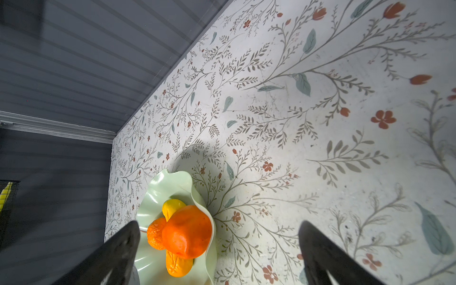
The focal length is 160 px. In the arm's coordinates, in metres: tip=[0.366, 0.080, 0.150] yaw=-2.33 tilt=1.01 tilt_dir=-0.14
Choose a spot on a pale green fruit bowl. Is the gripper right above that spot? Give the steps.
Pale green fruit bowl: at (170, 185)
Where the gripper would land: (296, 209)
Offset right in the picture ≈ -0.218 m
Offset up in the picture ≈ 0.031 m
Picture right, in the arm's axes = (cos(yaw), sin(yaw)) = (cos(-2.33), sin(-2.33)) = (-0.688, -0.725)
Picture up, in the arm's axes = (-sin(yaw), cos(yaw)) = (0.725, -0.688)
Move = offset right × picture right + offset up × picture up = -0.218 × (-0.688, -0.725) + 0.031 × (0.725, -0.688) = (0.172, 0.137) m
Target = tip + move = (0.366, 0.080) + (0.172, 0.137) = (0.538, 0.217) m
Length of the move = √(0.172² + 0.137²) = 0.220 m
Lined up (within 0.02 m)? 0.220 ≥ 0.02, so no
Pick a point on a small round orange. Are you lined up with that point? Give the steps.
Small round orange: at (155, 227)
Where the gripper would land: (296, 209)
Offset right in the picture ≈ -0.241 m
Offset up in the picture ≈ -0.038 m
Picture right, in the arm's axes = (cos(yaw), sin(yaw)) = (cos(-2.33), sin(-2.33)) = (-0.688, -0.725)
Picture up, in the arm's axes = (-sin(yaw), cos(yaw)) = (0.725, -0.688)
Move = offset right × picture right + offset up × picture up = -0.241 × (-0.688, -0.725) + (-0.038) × (0.725, -0.688) = (0.138, 0.201) m
Target = tip + move = (0.366, 0.080) + (0.138, 0.201) = (0.504, 0.281) m
Length of the move = √(0.138² + 0.201²) = 0.244 m
Lined up (within 0.02 m)? 0.244 ≥ 0.02, so no
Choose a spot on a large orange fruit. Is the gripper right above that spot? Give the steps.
Large orange fruit: at (187, 230)
Where the gripper would land: (296, 209)
Offset right in the picture ≈ -0.137 m
Offset up in the picture ≈ -0.030 m
Picture right, in the arm's axes = (cos(yaw), sin(yaw)) = (cos(-2.33), sin(-2.33)) = (-0.688, -0.725)
Picture up, in the arm's axes = (-sin(yaw), cos(yaw)) = (0.725, -0.688)
Move = offset right × picture right + offset up × picture up = -0.137 × (-0.688, -0.725) + (-0.030) × (0.725, -0.688) = (0.073, 0.120) m
Target = tip + move = (0.366, 0.080) + (0.073, 0.120) = (0.439, 0.200) m
Length of the move = √(0.073² + 0.120²) = 0.140 m
Lined up (within 0.02 m)? 0.140 ≥ 0.02, so no
